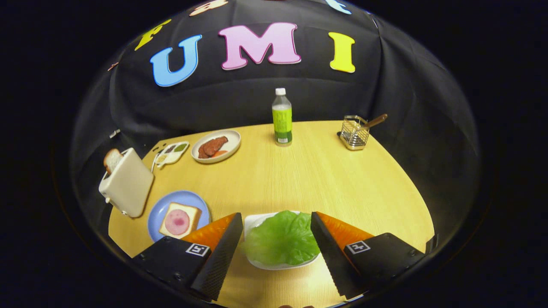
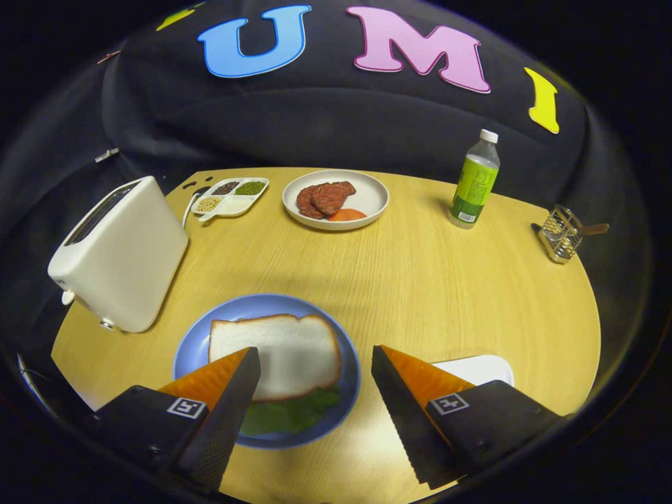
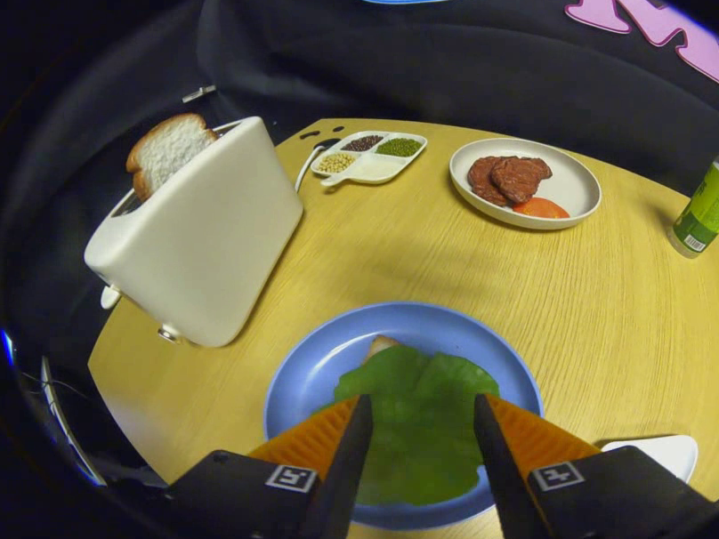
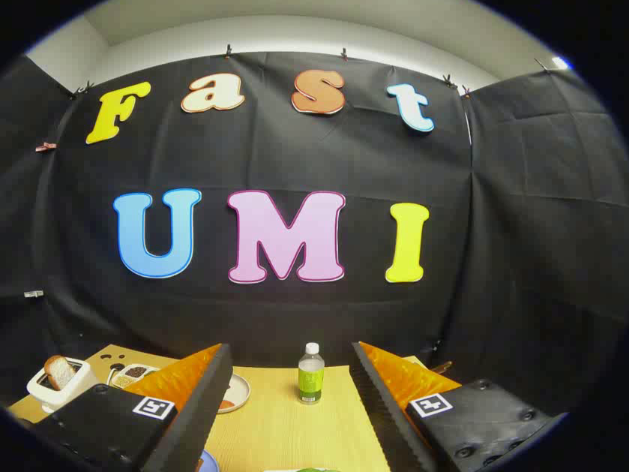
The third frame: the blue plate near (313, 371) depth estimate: 219 millimetres.
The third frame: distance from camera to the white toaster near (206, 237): 225 millimetres.
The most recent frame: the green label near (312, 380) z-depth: 473 millimetres.
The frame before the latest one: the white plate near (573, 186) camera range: 313 millimetres.
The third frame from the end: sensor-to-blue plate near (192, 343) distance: 206 millimetres.
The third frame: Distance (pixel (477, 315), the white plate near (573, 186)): 278 millimetres.
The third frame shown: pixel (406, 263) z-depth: 292 millimetres.
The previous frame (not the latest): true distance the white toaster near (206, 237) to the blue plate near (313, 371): 154 millimetres.
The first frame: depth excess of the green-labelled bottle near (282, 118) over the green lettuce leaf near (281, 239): 227 millimetres.
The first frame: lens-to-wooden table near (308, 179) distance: 354 millimetres.
